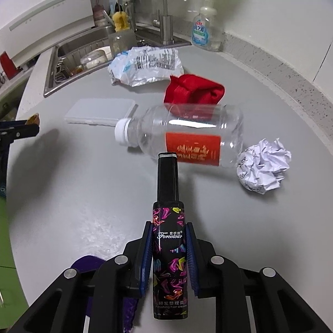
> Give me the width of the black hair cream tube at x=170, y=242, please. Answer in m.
0.021 m.
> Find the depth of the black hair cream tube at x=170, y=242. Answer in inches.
4.1 in.
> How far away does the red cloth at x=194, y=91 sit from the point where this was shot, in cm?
15.9 cm.
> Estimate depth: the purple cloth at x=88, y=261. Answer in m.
0.137 m.
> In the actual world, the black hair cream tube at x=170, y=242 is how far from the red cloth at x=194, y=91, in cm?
15.0 cm.
